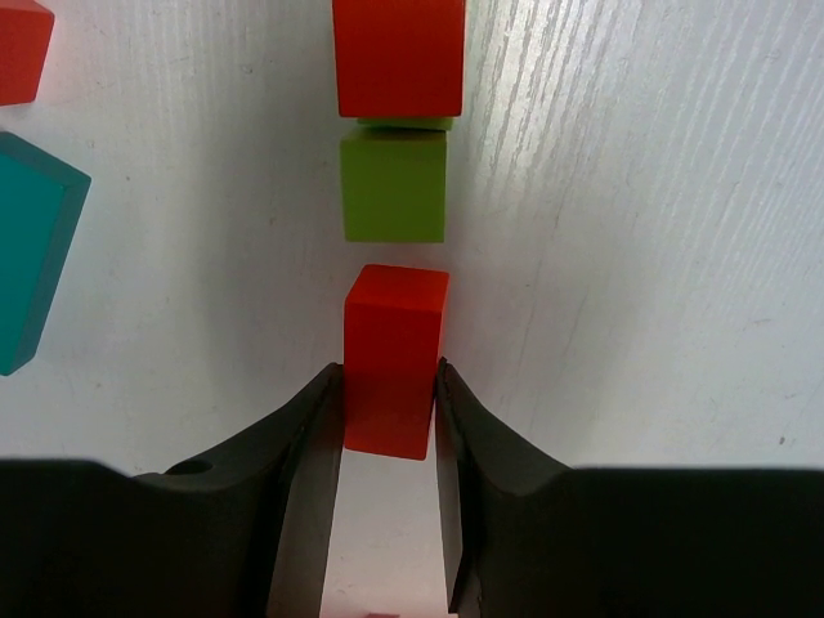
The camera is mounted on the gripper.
I'm about to grab the red block at 393,314. How wide is it?
=> It measures about 2.4 cm.
Next: overall length of the red block at 393,314.
=> Around 5.3 cm, longest side.
How much distance separates the camera from the teal bar at 44,192?
=> The depth is 13.8 cm.
